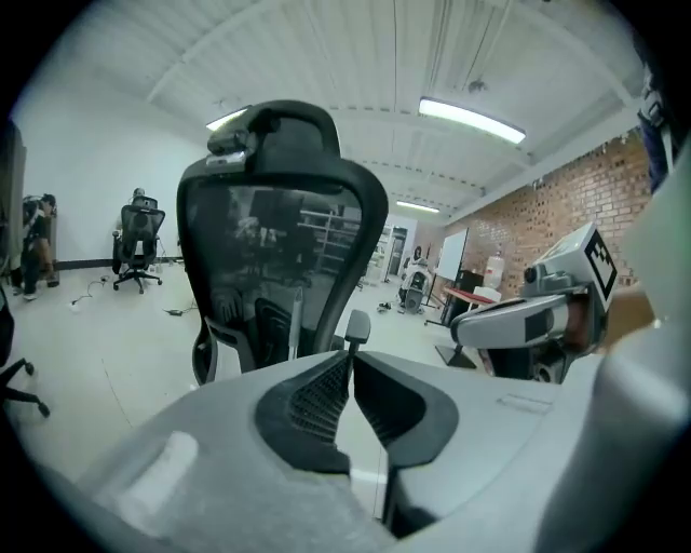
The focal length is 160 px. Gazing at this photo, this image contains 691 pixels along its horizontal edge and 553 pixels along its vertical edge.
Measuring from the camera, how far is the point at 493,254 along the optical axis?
2.15 m

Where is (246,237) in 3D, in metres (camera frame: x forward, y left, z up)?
(0.286, 0.193, 0.071)

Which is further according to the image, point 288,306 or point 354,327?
point 354,327

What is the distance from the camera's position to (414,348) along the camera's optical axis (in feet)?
5.52

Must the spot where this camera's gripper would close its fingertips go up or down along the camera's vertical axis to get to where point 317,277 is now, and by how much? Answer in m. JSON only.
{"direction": "up", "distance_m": 0.047}

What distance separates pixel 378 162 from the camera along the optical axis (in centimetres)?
302.1

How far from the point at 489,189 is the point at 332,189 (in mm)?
3945

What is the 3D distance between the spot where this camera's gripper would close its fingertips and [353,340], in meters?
0.42

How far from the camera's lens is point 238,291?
0.34m

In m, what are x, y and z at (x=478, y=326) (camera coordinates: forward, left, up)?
(0.104, -0.104, -0.042)

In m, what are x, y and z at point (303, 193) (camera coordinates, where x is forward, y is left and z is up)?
(0.236, 0.066, 0.124)

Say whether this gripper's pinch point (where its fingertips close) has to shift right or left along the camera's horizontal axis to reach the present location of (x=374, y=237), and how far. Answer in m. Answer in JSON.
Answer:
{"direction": "right", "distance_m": 0.034}

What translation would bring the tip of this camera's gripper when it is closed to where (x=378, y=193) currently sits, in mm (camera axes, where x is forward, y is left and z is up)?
(109, -38, 168)

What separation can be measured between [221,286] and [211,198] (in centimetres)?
20.9

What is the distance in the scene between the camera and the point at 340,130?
7.239 feet

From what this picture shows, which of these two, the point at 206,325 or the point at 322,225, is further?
the point at 206,325

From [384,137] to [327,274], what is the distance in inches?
118.80

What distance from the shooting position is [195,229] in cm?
30.3

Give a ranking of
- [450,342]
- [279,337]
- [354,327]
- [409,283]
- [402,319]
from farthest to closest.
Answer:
[409,283] → [402,319] → [450,342] → [354,327] → [279,337]

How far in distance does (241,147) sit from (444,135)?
9.323ft

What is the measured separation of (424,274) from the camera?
3.02 m

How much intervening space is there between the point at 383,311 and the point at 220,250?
2.73 meters

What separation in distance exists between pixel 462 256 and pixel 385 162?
237.0 cm

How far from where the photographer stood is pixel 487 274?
1.90 metres

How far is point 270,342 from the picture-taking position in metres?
0.36

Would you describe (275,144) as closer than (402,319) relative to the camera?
Yes

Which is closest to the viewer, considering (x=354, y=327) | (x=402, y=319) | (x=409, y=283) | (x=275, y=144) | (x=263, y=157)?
(x=263, y=157)
